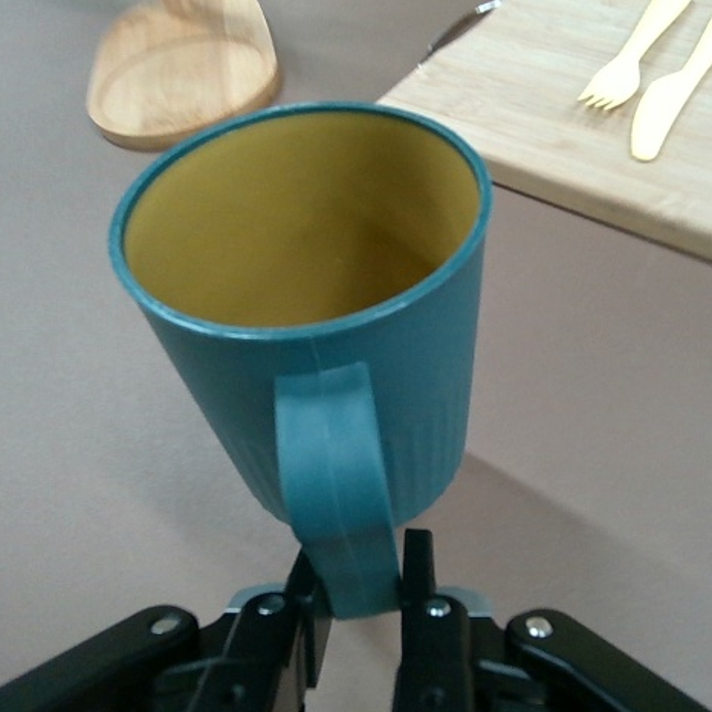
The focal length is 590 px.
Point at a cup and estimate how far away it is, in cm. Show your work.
Position in the image: (297, 249)
Edges: (238, 118), (454, 469)
Size in the image = √((454 - 238)² + (469 - 118)²) = 412 px
Physical size ≈ 10.7 cm
Distance from the camera = focal length × physical size / size in the image = 590 × 10.7 / 412 = 15.3 cm
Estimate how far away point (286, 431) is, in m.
0.103
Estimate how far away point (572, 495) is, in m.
0.222
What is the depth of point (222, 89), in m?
0.405
